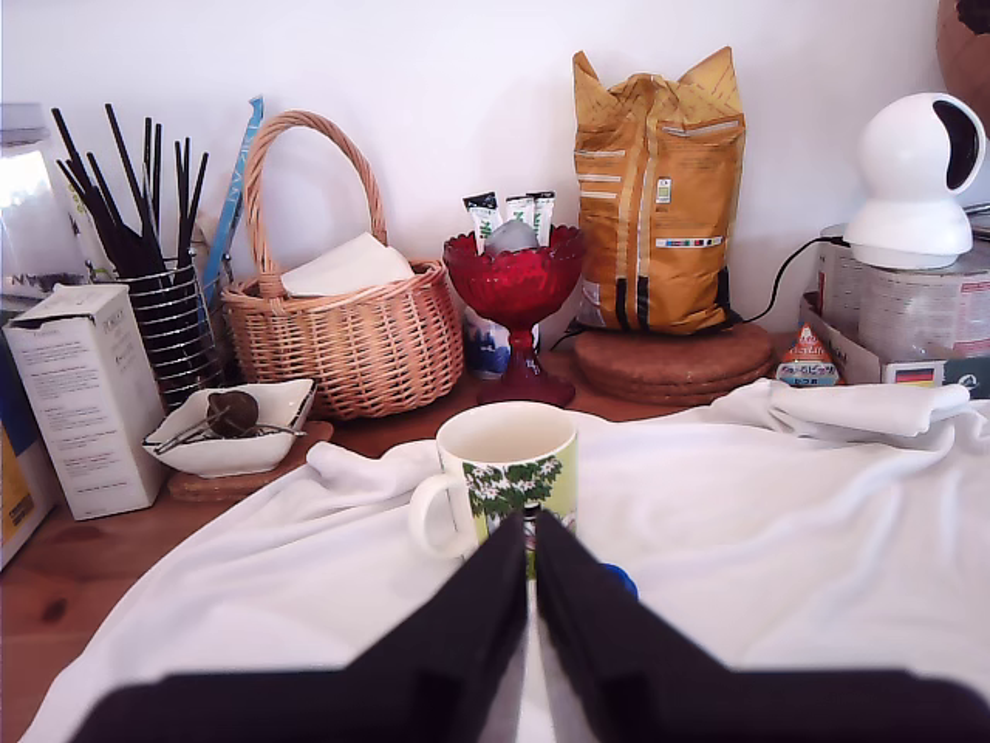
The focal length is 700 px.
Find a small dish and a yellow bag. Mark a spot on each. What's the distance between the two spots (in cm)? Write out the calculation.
Small dish: pixel (283, 401), depth ≈ 59.3 cm
Yellow bag: pixel (658, 147), depth ≈ 63.0 cm
Gap across the image ≈ 39.6 cm
Depth gap = 63.0 - 59.3 = 3.7 cm
Straight-line distance = √(gap across the image² + depth gap²) = √(39.6² + 3.7²) = 39.8 cm
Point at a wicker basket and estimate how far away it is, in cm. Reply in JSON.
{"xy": [379, 349], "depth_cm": 61.7}
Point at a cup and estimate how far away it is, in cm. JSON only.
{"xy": [483, 449], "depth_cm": 44.0}
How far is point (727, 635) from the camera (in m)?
0.334
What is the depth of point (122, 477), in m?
0.518
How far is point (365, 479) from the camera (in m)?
0.487
